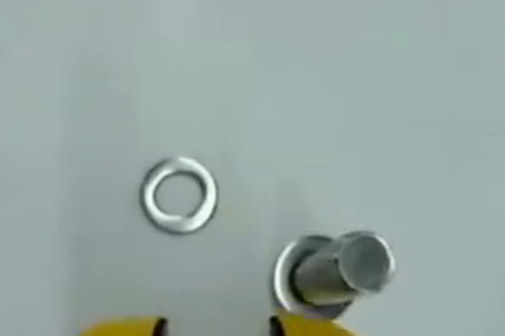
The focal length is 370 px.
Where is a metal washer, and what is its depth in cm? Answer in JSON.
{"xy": [180, 166], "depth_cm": 17.3}
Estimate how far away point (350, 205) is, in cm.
16.3
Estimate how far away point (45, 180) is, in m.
0.172
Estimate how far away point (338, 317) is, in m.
0.142
